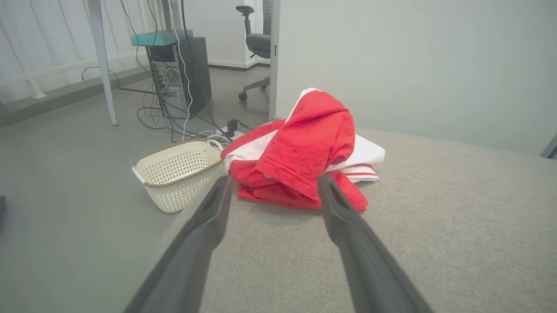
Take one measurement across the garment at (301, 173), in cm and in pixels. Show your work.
Physical size ≈ 15.4 cm
Edges: (261, 202), (356, 134)
Size in pixels = sqrt((356 - 261)^2 + (202 - 134)^2) = 117 px
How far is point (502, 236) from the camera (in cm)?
25.3
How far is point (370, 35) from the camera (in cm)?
64.5
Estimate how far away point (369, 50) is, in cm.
67.0
